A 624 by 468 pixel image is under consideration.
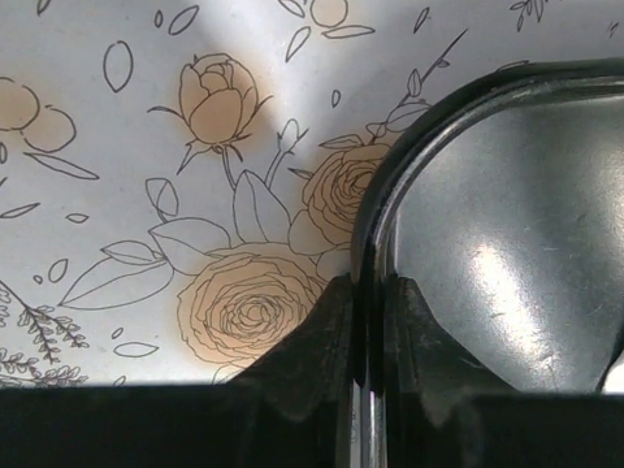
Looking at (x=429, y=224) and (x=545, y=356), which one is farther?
(x=545, y=356)

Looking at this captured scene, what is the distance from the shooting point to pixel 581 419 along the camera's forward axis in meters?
0.031

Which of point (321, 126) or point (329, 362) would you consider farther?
point (321, 126)

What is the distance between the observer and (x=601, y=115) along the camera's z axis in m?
0.137

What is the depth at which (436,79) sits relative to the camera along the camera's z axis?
12.5 centimetres

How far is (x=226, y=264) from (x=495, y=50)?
3.21 inches

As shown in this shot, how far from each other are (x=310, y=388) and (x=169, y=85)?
0.070 metres

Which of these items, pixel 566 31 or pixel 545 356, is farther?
pixel 545 356

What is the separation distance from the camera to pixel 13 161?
117 millimetres

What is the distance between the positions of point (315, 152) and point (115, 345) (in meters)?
0.069

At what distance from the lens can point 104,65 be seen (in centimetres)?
11.1

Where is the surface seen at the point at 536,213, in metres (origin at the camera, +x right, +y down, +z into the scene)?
(0.063, -0.006, 0.150)

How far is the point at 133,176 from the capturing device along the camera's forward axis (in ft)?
0.404

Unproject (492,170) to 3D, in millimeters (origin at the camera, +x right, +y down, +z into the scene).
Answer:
(47, -16, 140)

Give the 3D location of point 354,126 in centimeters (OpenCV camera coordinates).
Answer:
(1.0, -2.5, 12.7)

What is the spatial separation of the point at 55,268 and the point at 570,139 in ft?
0.421

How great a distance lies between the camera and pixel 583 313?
0.176 meters

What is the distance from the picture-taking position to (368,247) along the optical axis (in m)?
0.120

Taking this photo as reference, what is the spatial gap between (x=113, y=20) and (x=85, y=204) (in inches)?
1.54

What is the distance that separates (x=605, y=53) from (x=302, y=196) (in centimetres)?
8.4

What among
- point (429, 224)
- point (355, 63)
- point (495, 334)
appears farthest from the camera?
point (495, 334)

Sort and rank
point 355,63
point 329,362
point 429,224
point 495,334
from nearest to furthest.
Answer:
1. point 329,362
2. point 355,63
3. point 429,224
4. point 495,334

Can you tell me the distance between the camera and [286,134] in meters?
0.125
